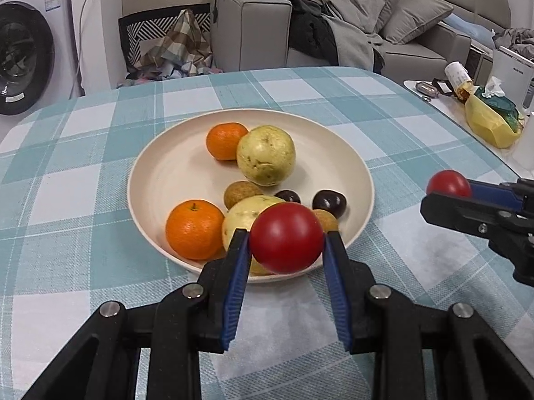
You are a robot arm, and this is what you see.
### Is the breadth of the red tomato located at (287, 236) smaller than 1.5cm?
no

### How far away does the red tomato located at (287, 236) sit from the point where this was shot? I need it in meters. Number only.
0.107

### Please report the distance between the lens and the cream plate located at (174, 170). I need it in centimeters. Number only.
23.9

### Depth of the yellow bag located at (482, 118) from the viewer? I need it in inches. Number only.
21.2

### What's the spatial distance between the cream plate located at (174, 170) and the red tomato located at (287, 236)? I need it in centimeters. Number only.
16.9

